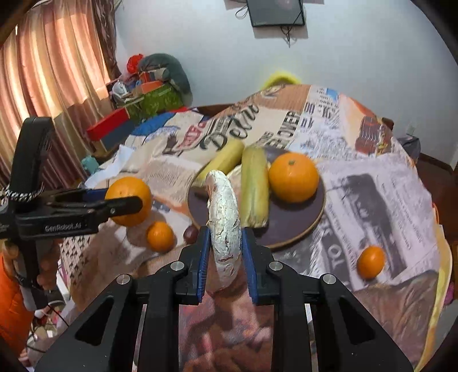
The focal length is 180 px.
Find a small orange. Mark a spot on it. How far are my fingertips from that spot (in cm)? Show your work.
Where the fingertips would meet: at (225, 238), depth ≈ 12.9 cm
Small orange: at (160, 236), depth ≈ 19.0 cm
Forward = object depth − fingertip depth = 19.0 − 12.9 = 6.1 cm
Right of the fingertips ≈ -7.4 cm
Down from the fingertips ≈ 1.7 cm
Total distance = √(forward² + right² + down²) = √(6.1² + (-7.4)² + 1.7²) = 9.7 cm
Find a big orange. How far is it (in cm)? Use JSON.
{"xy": [128, 187], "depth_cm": 18.3}
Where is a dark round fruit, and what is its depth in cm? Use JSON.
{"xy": [191, 232], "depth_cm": 20.7}
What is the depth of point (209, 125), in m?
0.444
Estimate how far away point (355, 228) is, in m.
0.171
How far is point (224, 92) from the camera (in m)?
1.446
